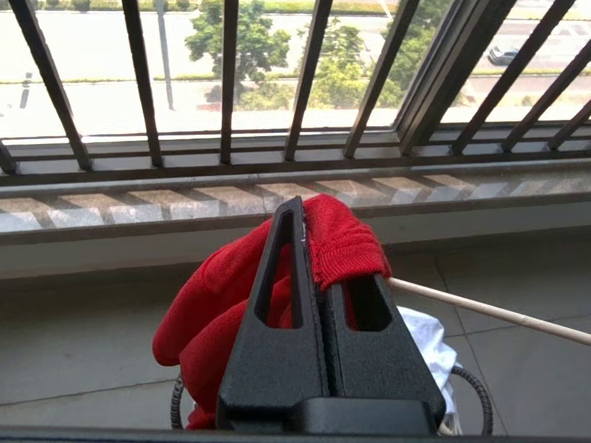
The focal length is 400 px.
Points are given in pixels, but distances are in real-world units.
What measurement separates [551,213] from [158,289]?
3.577ft

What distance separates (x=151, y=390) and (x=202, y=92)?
0.595 metres

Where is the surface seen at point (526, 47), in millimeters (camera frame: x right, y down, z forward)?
(404, -305, 722)

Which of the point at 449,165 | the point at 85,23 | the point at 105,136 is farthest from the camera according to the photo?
the point at 449,165

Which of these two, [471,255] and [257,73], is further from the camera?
[471,255]

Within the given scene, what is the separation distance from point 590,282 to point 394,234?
0.664 metres

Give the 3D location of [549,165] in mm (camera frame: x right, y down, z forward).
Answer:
(680, -151, 1106)

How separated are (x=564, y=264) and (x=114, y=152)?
4.258 feet

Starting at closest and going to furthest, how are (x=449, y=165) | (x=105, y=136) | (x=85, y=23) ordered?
1. (x=85, y=23)
2. (x=105, y=136)
3. (x=449, y=165)

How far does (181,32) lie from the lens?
596mm

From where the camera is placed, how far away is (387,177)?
0.974 m

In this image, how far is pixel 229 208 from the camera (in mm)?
841

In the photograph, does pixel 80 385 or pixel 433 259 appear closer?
pixel 80 385

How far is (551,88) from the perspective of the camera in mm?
903

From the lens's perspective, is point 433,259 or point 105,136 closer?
point 105,136

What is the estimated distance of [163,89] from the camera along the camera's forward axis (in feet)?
2.267

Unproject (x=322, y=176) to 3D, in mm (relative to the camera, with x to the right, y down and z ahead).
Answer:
(59, -103, 918)

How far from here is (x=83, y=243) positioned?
0.800m

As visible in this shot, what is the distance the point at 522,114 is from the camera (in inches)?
38.54

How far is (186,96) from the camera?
70.7 cm

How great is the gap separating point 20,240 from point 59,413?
34.4 centimetres

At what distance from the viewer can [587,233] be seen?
1.308 m

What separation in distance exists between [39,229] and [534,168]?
3.930ft
